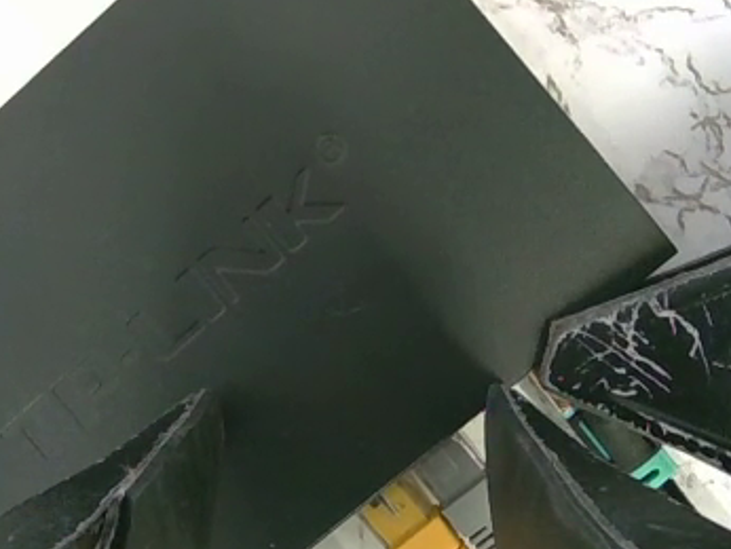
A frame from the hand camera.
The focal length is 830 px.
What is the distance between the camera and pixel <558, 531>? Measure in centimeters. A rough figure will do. around 9 cm
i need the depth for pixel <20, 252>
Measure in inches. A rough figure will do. around 6 in
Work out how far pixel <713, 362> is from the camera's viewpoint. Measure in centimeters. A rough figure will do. around 13 cm
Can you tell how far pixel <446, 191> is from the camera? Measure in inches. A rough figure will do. around 6 in
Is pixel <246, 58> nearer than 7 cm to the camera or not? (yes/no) no
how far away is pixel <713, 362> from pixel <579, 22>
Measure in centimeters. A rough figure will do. around 8 cm
